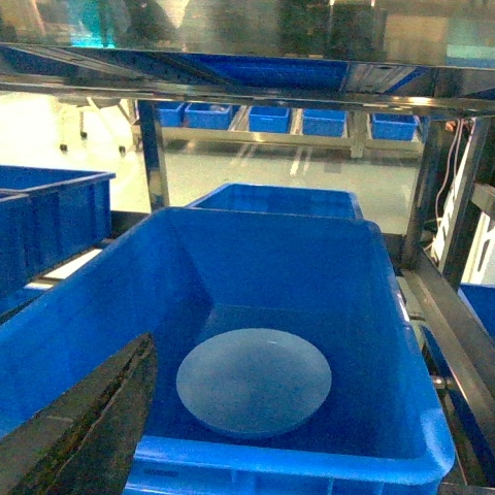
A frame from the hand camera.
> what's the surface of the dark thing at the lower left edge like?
It's black with a rough, ridged texture.
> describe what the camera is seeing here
A large blue bin on a metal rack holds a single round, pale blue dish-like object, with more blue bins around and behind it and a dark gripper-like part at lower left.
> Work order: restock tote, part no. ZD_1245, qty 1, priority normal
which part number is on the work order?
ZD_1245
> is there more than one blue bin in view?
Yes, several.
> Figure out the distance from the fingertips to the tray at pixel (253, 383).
442 millimetres
